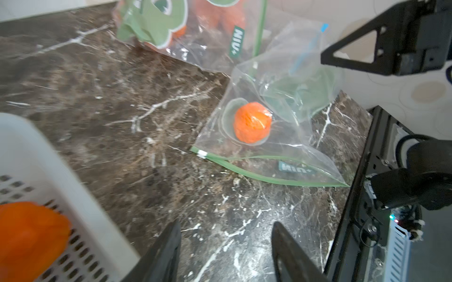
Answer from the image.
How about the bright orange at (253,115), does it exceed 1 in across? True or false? true
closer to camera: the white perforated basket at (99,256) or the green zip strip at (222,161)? the white perforated basket
